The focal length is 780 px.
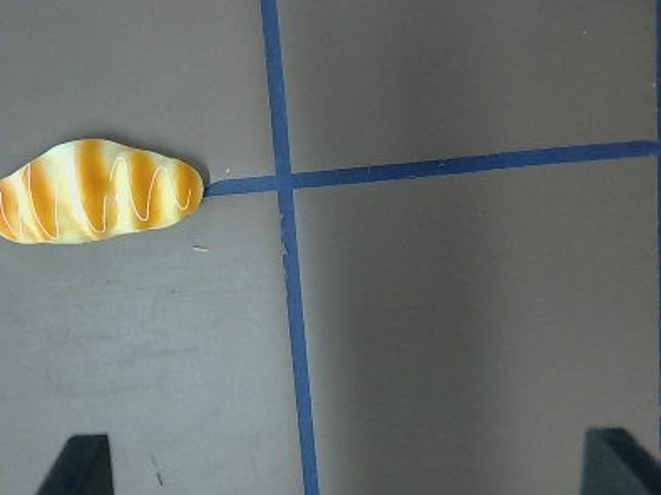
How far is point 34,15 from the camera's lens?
46.9cm

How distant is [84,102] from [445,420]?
12.17 inches

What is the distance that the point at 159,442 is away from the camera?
1.695 feet

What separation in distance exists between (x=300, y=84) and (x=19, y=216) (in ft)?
0.620

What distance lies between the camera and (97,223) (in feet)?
1.536

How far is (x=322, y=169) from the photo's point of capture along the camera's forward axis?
1.612 ft

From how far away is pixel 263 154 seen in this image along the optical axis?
488 mm

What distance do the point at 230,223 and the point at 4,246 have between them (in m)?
0.146

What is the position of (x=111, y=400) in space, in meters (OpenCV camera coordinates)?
(-0.145, 0.101, 0.511)

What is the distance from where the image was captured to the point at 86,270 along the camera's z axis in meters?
0.496

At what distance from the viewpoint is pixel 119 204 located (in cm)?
46.9

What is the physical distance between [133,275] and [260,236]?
0.086 meters

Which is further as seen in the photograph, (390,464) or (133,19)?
(390,464)

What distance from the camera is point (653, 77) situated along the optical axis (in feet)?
1.608

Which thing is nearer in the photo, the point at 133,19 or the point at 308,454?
the point at 133,19

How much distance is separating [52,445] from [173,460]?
8.1cm

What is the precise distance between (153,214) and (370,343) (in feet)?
0.531

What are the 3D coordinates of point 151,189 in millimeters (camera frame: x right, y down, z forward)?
(-109, -35, 471)

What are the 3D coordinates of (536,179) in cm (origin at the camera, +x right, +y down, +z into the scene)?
(12.8, -4.2, 49.8)

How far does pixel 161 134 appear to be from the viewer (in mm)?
484

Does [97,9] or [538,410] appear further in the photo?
[538,410]
